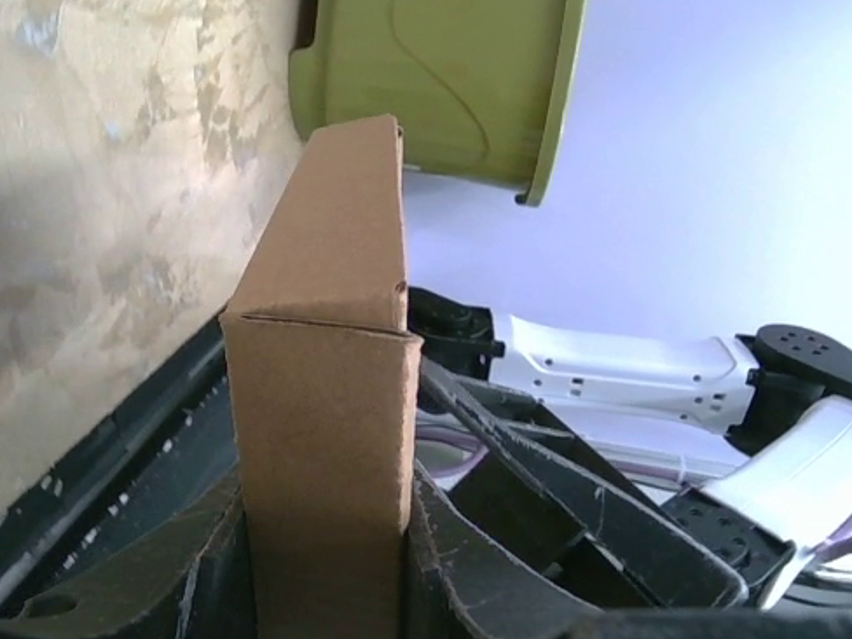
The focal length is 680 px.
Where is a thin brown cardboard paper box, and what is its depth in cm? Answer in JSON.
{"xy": [320, 348], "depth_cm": 9.3}
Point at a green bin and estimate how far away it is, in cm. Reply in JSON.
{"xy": [449, 21], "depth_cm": 38.4}
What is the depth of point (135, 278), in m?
0.278
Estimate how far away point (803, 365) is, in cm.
47.4
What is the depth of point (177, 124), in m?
0.291
